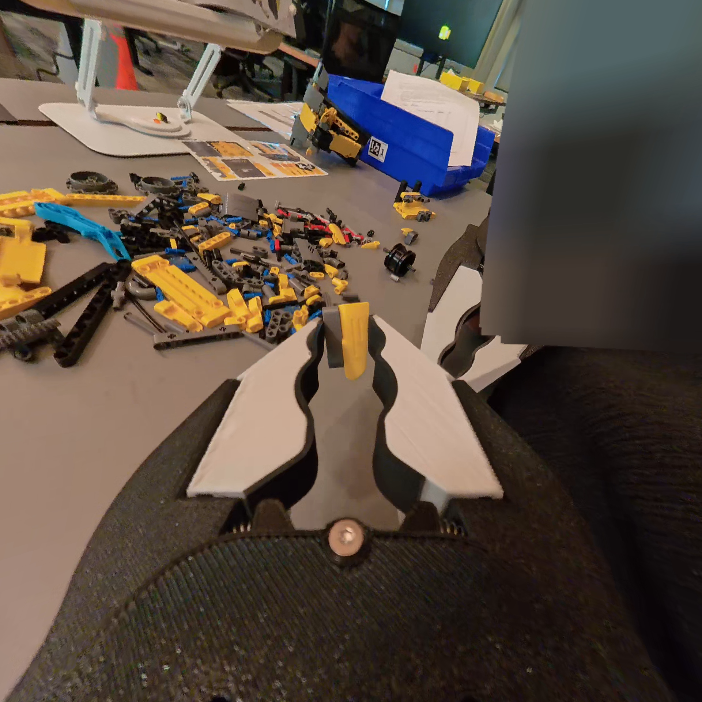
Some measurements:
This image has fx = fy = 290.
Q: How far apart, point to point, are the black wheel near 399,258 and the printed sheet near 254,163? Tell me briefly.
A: The distance is about 29.3 cm.
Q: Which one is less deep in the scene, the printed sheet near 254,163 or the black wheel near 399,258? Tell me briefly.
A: It's the black wheel.
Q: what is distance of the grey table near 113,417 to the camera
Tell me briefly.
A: The grey table near 113,417 sits about 16.3 cm away.
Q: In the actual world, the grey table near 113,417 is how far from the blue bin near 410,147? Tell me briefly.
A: 57.9 cm
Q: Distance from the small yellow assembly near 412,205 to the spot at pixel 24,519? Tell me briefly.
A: Close to 52.0 cm.
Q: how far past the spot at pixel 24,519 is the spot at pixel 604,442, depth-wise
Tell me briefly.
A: Just about 3.4 cm.
